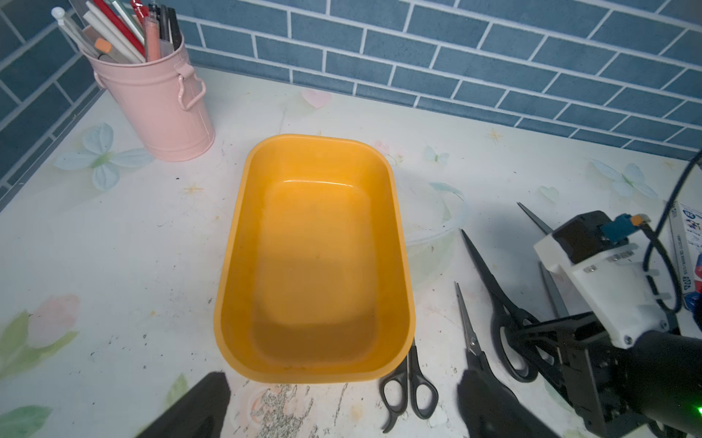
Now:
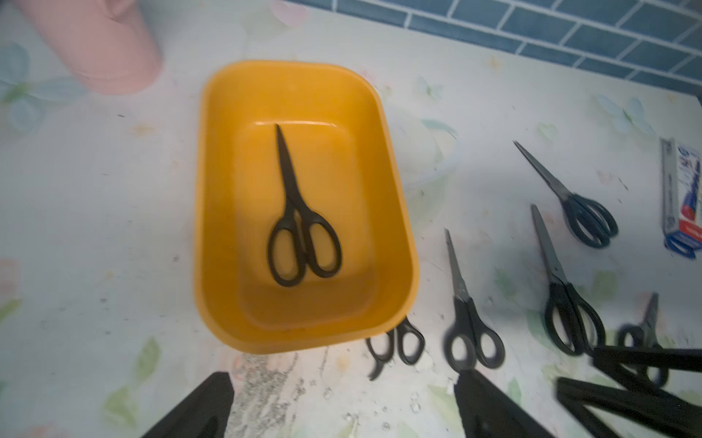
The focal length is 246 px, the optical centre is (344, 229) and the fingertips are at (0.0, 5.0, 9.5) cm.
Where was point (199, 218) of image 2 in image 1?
[227, 261]
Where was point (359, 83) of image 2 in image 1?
[374, 155]
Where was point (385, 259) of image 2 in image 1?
[387, 308]
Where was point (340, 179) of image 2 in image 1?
[354, 231]
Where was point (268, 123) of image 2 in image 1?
[296, 181]
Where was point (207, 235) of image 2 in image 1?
[231, 275]
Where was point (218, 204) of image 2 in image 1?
[244, 248]
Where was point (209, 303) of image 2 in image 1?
[225, 334]
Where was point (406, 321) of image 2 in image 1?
[418, 372]
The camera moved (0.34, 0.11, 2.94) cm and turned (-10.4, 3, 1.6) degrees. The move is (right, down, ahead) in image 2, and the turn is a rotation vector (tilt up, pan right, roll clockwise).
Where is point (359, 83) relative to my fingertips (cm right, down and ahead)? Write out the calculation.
Match in image 1: (374, 155)
Lens distortion: small, but non-square pixels can throw off triangulation
Estimated depth: about 25.2 cm
Right of the camera: about 1.5 cm
Down from the camera: about -14.1 cm
From the fingertips = (right, down, depth) - fingertips = (1.5, -14.1, 25.2) - (0.0, 5.0, 9.5) = (1.5, -19.1, 15.7) cm
Would closing now pinch that exact spot? no
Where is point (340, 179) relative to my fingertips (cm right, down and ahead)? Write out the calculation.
Match in image 1: (354, 231)
Lens distortion: small
Corrected for the turn = (354, 231) rotated by (10.4, -3, -1.6) degrees = (341, 186)
Disparity in y = 186 - 179 = 7 px, too small to triangulate
Estimated depth: about 27.7 cm
Right of the camera: about -0.4 cm
Down from the camera: about -5.3 cm
From the fingertips = (right, down, depth) - fingertips = (-0.4, -5.3, 27.7) - (0.0, 5.0, 9.5) = (-0.4, -10.3, 18.2) cm
Would closing now pinch that exact spot? no
